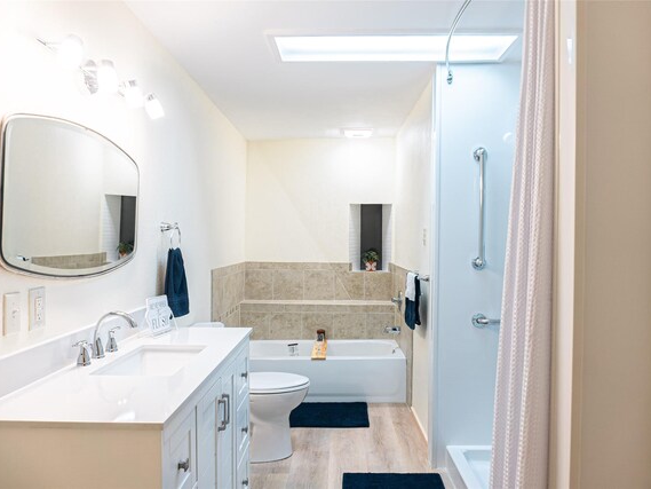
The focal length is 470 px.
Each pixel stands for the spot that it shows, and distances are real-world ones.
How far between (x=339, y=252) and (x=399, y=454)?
7.40ft

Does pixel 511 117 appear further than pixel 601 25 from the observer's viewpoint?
Yes

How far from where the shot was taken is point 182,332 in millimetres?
2308

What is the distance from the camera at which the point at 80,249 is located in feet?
5.77

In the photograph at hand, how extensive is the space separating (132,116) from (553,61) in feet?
5.82

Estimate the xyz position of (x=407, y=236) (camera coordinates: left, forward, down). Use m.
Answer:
(-0.69, 3.91, -0.07)

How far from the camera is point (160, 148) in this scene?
250cm

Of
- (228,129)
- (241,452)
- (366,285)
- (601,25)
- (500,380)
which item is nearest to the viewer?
(601,25)

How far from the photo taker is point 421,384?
3.39 meters

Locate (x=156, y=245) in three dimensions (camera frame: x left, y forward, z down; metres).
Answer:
(0.87, 2.45, 0.01)

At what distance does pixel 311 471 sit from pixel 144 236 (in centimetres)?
169

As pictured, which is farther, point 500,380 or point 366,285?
point 366,285

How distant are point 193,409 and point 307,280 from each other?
11.3 feet

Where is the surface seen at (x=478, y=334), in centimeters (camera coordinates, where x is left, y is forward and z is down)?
(-91, 277, 53)

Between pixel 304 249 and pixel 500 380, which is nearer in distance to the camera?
pixel 500 380

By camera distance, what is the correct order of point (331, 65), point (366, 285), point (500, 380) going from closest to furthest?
point (500, 380), point (331, 65), point (366, 285)

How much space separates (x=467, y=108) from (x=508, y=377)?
192cm

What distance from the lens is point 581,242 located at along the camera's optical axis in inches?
40.2

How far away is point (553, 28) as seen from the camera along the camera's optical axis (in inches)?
43.7

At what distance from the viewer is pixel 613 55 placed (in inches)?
40.1

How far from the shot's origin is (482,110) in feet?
9.11

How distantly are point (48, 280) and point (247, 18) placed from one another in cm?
143

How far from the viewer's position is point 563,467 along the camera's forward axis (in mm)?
1061
